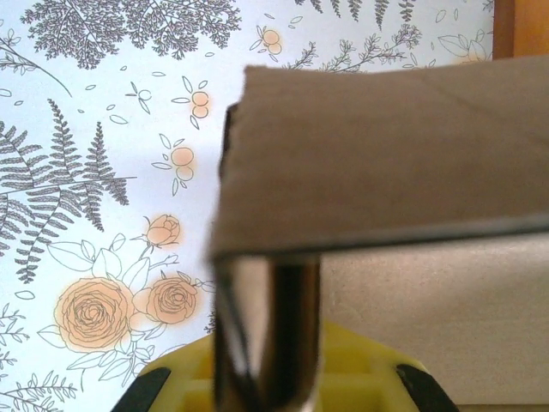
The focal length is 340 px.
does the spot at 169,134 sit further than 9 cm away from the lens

Yes.

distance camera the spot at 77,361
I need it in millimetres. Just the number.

179

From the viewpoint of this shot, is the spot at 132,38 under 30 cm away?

Yes.

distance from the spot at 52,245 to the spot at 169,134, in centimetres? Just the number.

8.8

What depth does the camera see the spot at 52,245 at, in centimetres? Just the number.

18.0

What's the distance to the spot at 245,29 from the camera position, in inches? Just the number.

8.3

